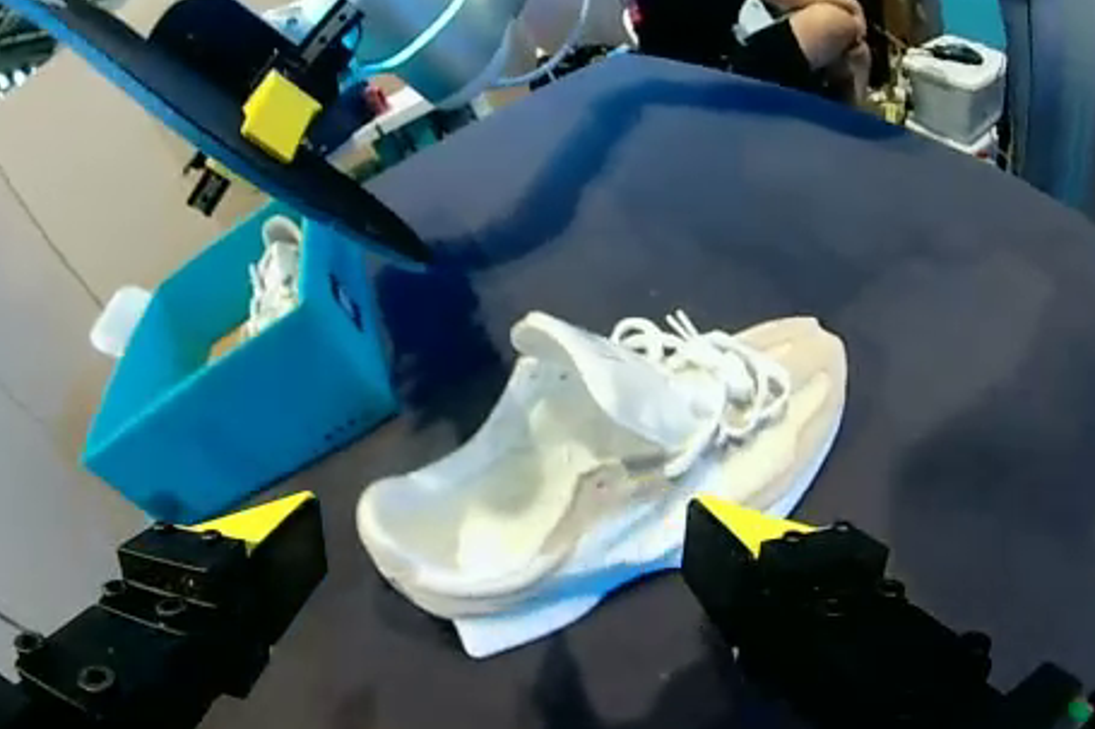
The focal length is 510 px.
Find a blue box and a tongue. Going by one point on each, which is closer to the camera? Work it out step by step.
Blue box: pixel (191, 431), depth ≈ 37.2 cm
Tongue: pixel (663, 407), depth ≈ 19.6 cm
Comparison: 19.6 < 37.2
Answer: tongue
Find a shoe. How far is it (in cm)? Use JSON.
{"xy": [506, 537], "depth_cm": 22.8}
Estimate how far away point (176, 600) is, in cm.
4.9
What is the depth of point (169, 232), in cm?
217.7
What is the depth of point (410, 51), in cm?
36.7
